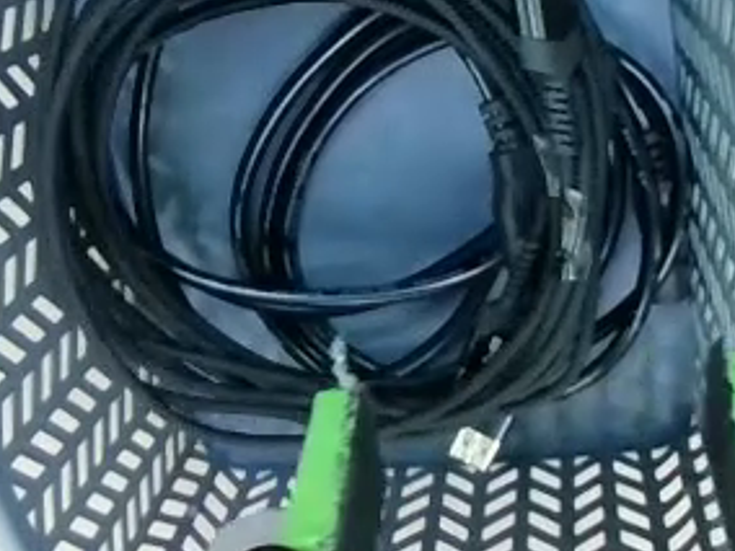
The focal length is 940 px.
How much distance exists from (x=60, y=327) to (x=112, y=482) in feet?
0.20

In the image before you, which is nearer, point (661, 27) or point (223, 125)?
point (661, 27)

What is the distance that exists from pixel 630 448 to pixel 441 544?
0.08m

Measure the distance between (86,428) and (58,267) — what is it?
0.193 ft

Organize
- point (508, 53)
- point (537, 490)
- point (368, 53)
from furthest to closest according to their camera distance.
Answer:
point (537, 490)
point (368, 53)
point (508, 53)

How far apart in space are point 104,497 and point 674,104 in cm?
23.5

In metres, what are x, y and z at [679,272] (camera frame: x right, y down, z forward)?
(0.107, 0.000, 0.310)

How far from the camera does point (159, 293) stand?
31.8 centimetres

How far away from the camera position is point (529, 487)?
350 mm

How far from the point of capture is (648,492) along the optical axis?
0.33 meters

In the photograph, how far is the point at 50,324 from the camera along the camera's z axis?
29.6 cm

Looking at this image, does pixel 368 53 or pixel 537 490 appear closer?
pixel 368 53

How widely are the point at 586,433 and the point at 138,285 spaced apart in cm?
17.5

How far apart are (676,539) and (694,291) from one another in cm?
8.7

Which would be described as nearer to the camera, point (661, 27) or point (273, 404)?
point (661, 27)

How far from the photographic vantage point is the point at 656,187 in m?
0.28

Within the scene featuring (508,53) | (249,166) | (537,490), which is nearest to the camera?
(508,53)

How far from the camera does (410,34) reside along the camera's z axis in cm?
28.8

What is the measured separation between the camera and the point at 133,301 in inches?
12.41

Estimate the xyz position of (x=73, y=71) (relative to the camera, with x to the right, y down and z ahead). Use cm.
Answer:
(-8.8, -6.0, 26.8)

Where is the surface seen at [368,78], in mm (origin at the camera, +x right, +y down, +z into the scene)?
(0, -63, 298)

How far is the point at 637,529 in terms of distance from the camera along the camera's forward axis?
31.6cm

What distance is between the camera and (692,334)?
323mm
